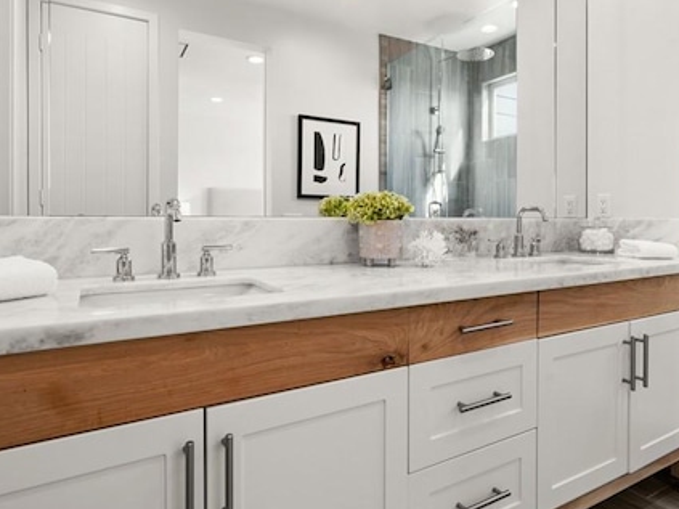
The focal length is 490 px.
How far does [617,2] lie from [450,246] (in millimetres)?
1421

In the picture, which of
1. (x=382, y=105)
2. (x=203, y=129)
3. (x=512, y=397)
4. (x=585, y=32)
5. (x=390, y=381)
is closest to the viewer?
(x=390, y=381)

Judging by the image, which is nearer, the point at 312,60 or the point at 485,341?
the point at 485,341

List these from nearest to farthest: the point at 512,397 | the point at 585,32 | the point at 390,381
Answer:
the point at 390,381 → the point at 512,397 → the point at 585,32

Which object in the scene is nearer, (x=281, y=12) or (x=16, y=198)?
(x=16, y=198)

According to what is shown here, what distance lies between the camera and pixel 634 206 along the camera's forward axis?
212cm

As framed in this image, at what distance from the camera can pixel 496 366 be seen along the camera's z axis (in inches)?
48.3

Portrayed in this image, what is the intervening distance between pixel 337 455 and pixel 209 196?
0.85 metres

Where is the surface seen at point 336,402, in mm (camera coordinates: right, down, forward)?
(-4, 288, 982)

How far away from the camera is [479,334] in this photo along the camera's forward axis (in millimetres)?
1195

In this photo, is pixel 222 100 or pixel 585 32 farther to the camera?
pixel 585 32

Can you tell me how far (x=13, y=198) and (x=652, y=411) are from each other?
2041 mm

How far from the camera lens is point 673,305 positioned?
5.59 feet

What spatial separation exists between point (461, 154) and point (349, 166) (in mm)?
551

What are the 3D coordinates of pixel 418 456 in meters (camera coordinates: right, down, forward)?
(0.18, 0.44, 1.10)

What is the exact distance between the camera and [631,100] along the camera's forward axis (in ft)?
6.88

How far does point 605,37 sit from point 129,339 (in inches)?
94.4

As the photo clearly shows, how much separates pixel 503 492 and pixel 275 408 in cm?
71

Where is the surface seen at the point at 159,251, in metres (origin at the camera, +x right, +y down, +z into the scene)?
(-0.50, -0.01, 1.39)

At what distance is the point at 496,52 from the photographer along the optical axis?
6.75 ft

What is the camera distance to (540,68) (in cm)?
217

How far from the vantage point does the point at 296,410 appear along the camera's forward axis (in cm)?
94

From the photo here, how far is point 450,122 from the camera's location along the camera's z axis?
77.2 inches
